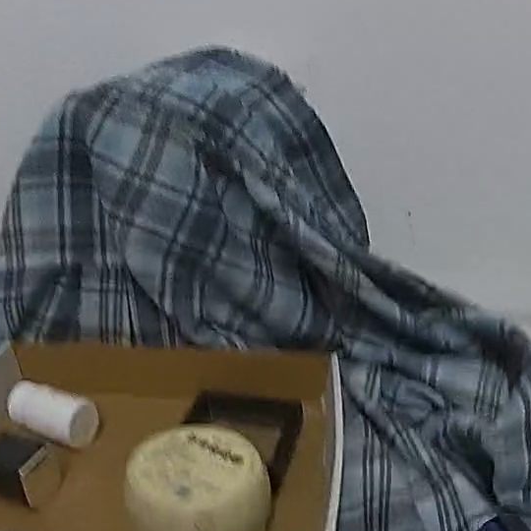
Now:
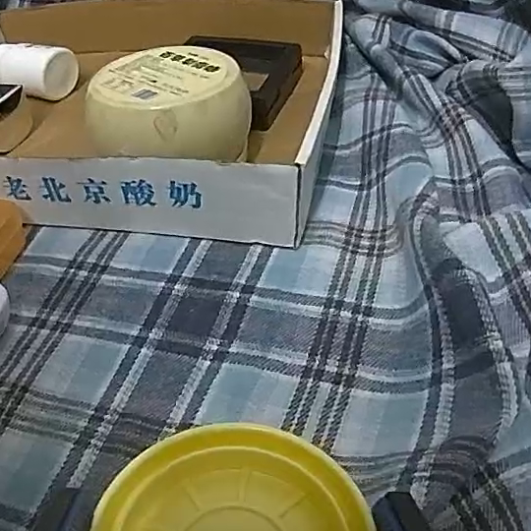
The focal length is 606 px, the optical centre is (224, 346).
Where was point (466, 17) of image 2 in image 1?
[449, 363]
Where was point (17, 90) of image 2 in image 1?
[47, 447]
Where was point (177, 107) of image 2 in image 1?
[213, 508]
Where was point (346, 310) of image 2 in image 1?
out of view
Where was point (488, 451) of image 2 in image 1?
out of view
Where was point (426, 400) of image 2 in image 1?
out of view
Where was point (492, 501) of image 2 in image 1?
out of view
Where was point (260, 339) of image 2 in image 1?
out of view
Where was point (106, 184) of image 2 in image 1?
out of view
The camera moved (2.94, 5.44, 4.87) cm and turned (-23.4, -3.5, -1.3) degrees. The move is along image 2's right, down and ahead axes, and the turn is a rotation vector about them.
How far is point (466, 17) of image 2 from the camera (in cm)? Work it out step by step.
Same point in image 1: (449, 363)
Lens distortion: too large to triangulate
Depth ≈ 27.9 cm
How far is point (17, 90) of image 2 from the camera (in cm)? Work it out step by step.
Same point in image 1: (47, 447)
Lens distortion: too large to triangulate
Depth ≈ 29.0 cm
